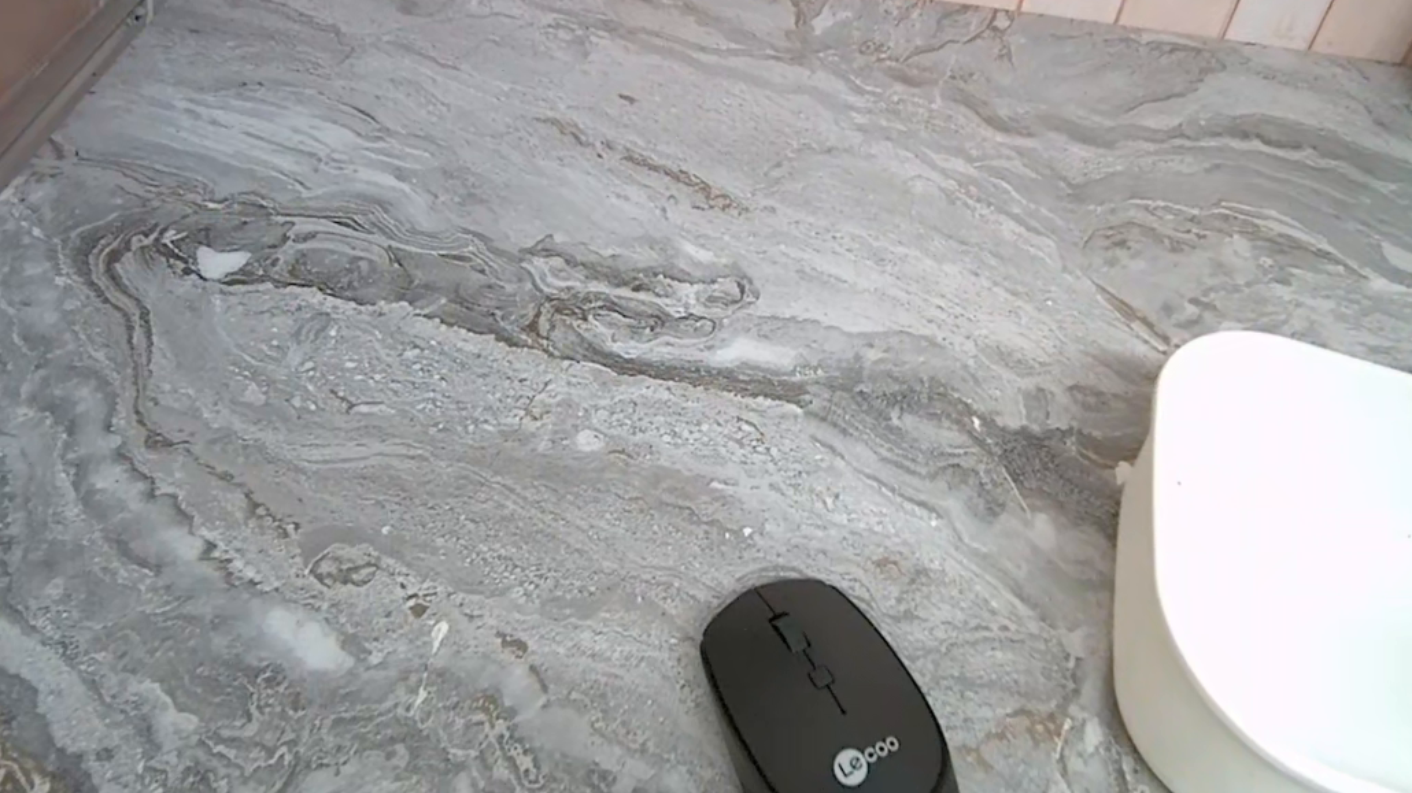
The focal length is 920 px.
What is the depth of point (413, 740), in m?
0.269
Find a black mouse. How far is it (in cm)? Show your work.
Position in the image: (828, 716)
Edges: (740, 781), (929, 705)
Size in the image = √((929 − 740)² + (781 − 705)²) = 204 px
Real size ≈ 5.7 cm
Distance from the camera = focal length × real size ÷ size in the image = 920 × 5.7 ÷ 204 = 25.7 cm
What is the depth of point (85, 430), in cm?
31.9
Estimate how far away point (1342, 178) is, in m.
0.525
